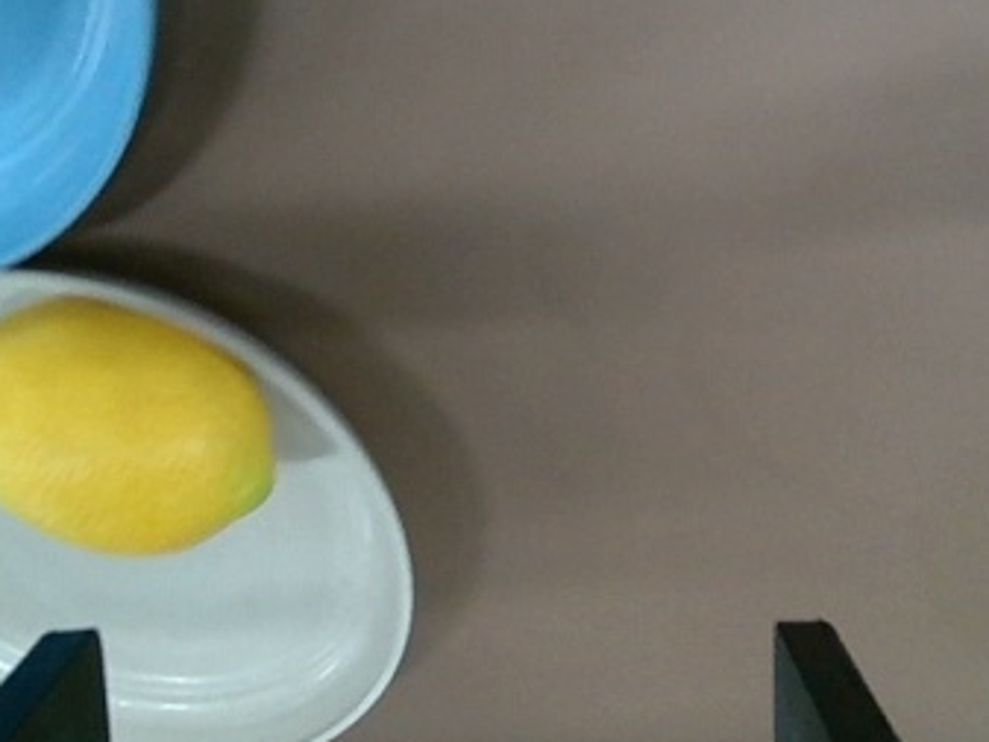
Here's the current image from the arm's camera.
### For the cream plate @ 277,646 to end up at the lemon, does it shift right or left?
left

### To drag the cream plate @ 277,646 across to the lemon, does it go up or down in the image?
up

### Is 6 in of forward travel too little to carry the fingertips to the point where they line up with the cream plate @ 277,646?
yes

